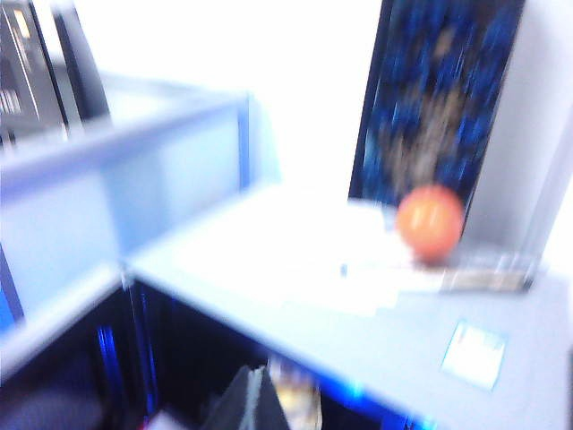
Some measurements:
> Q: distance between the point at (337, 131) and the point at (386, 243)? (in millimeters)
I'd say 426mm.
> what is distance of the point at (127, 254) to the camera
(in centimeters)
That's 69cm.
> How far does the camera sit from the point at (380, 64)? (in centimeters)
72cm or so.
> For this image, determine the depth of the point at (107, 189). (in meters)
It's 0.62m away.
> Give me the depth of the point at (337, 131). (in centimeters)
Close to 90cm.
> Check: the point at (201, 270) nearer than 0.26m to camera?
No.
